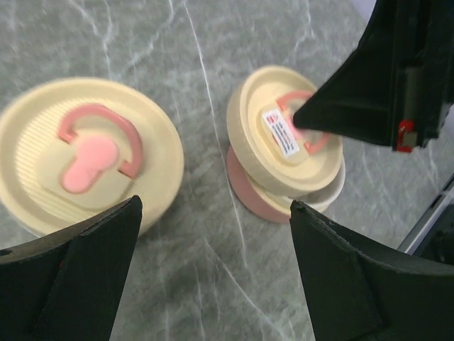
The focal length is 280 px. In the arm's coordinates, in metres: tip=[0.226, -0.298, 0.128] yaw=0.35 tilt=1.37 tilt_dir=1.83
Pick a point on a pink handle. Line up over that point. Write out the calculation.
Pink handle: at (130, 168)
Spot straight below the gripper: (165, 244)
Offset right in the image ≈ -0.044 m
Offset up in the image ≈ 0.032 m
Image right, in the arm's axes = (cos(yaw), sin(yaw)) = (cos(0.35), sin(0.35)) = (0.939, 0.343)
Image up, in the arm's axes = (-sin(yaw), cos(yaw)) = (-0.343, 0.939)
Move = offset right × image right + offset up × image up = -0.044 × (0.939, 0.343) + 0.032 × (-0.343, 0.939) = (-0.052, 0.015) m
New position = tip + move = (0.226, -0.298) + (-0.052, 0.015) = (0.174, -0.283) m
Distance to move = √((-0.052)² + 0.015²) = 0.054 m
Lined up to begin with (within 0.02 m)? 0.054 ≥ 0.02, so no
